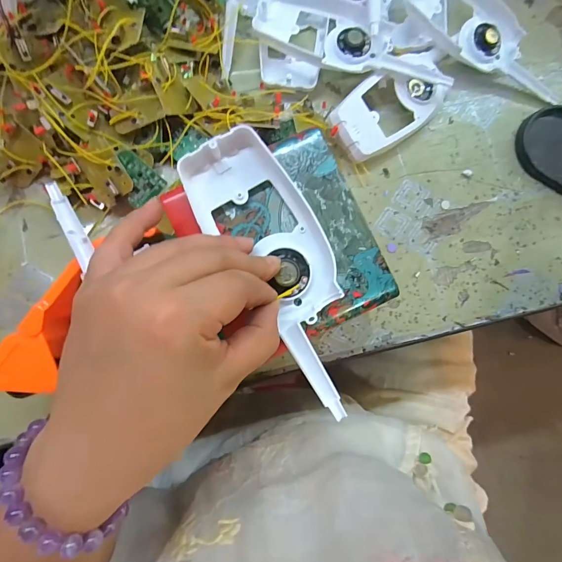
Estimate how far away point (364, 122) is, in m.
0.29
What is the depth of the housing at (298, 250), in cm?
20.2
